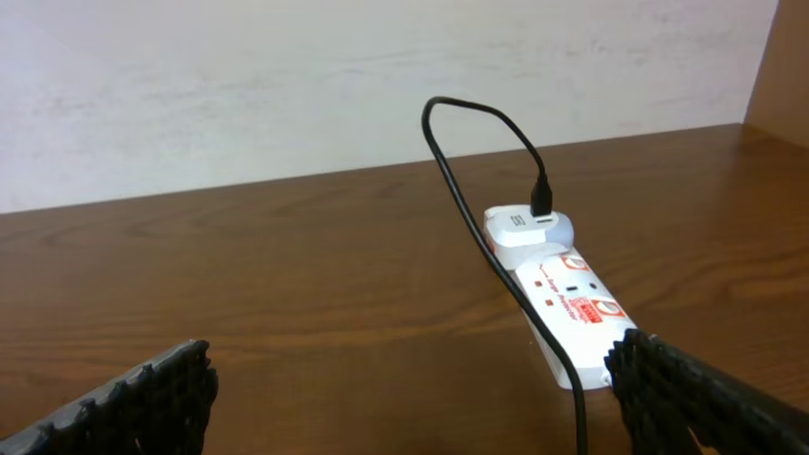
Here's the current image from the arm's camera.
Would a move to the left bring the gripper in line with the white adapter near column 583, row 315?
No.
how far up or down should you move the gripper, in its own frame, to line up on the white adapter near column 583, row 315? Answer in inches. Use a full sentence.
For the arm to point straight at the white adapter near column 583, row 315, its up/down shift in gripper coordinates is 4.1 inches down.
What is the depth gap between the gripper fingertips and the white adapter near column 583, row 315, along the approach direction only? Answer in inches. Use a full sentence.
Ignoring sideways offset, the white adapter near column 583, row 315 is ahead of the fingertips along the tool axis by 6.4 inches.
